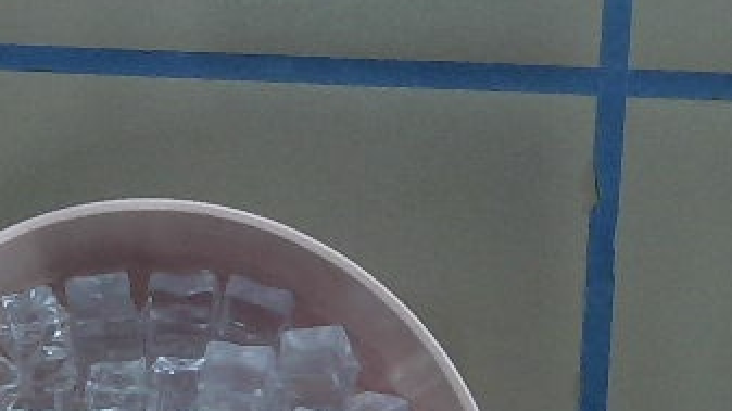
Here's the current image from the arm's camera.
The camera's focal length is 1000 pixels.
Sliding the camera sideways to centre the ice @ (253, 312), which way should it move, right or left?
left
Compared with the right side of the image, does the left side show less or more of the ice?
more
